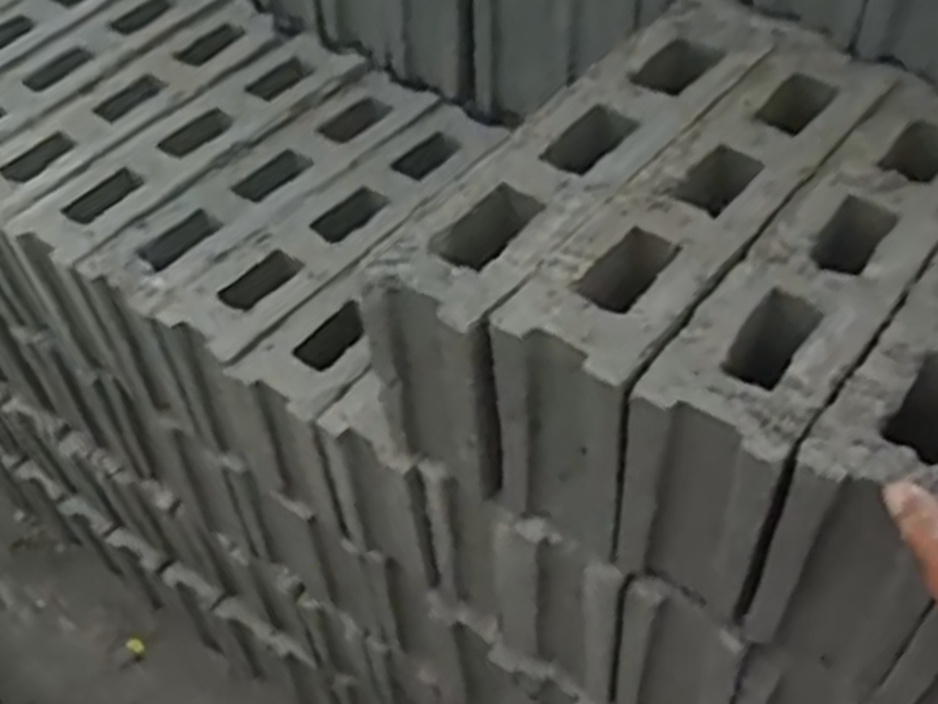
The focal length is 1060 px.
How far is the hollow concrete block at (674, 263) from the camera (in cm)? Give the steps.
Edge pixels: (794, 52), (517, 514)
Actual size ~ 39.7 cm
Size in the image = sqrt((794 - 517)**2 + (514 - 52)**2) = 539 px
Distance = focal length * actual size / size in the image = 1060 * 39.7 / 539 = 78.1 cm
